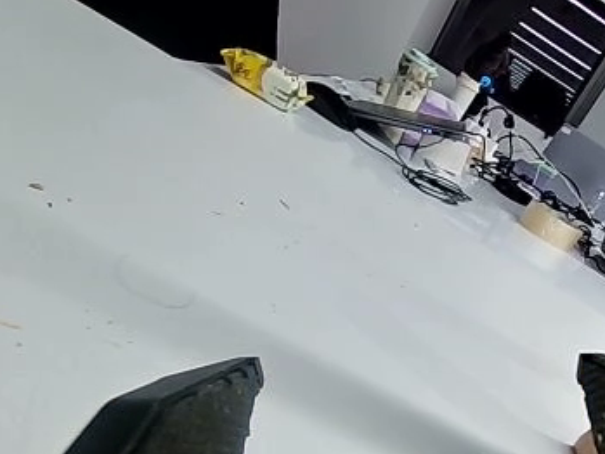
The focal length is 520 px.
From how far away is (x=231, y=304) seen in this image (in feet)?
0.824

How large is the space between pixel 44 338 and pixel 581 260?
0.928 m

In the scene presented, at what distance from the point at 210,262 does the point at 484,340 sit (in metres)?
0.189

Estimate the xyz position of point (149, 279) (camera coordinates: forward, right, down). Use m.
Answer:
(0.242, -0.064, 0.024)

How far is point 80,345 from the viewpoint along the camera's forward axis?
189 mm

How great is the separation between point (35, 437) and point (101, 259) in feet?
0.334

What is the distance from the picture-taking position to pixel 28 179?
27.6cm

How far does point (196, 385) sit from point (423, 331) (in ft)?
0.837

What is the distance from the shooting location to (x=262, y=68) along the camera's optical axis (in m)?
0.691

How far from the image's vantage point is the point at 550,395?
0.308 metres

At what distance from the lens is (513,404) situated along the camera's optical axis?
0.909ft

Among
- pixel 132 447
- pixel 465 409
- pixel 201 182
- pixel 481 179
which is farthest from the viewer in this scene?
pixel 481 179

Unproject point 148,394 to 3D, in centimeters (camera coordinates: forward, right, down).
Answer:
(7.5, -2.1, 2.3)

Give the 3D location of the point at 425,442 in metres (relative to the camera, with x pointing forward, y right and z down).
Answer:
(0.212, 0.052, 0.093)

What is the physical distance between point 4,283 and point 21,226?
0.042 metres

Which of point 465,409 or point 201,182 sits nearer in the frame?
point 465,409

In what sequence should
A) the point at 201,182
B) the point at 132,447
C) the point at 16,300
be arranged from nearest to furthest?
the point at 132,447
the point at 16,300
the point at 201,182

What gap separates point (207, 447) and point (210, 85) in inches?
23.12

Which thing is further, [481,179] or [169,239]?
[481,179]

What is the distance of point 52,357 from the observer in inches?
7.07

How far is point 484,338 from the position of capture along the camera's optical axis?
345 mm

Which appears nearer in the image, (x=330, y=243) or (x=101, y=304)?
(x=101, y=304)

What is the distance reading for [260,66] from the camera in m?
0.691
